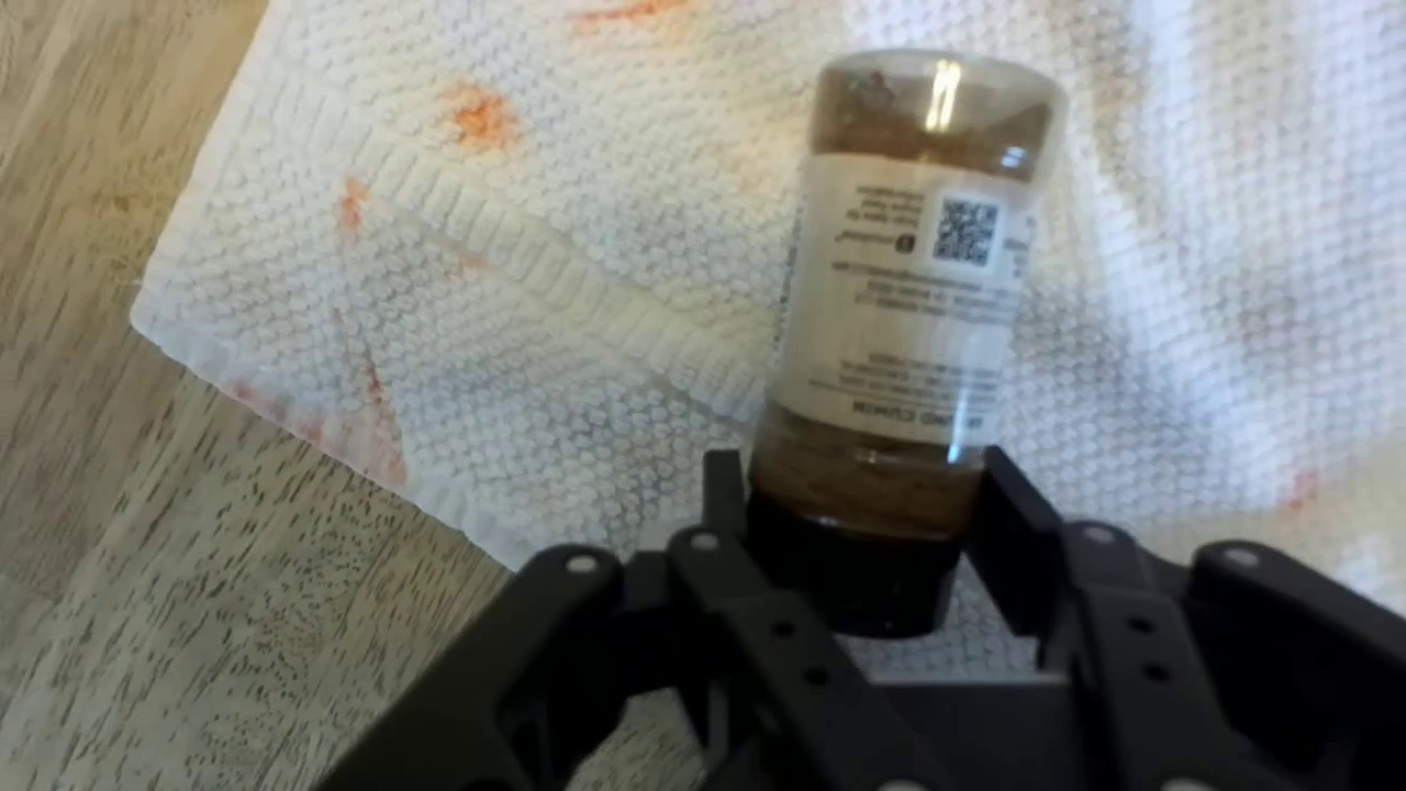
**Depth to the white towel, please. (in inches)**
8 inches

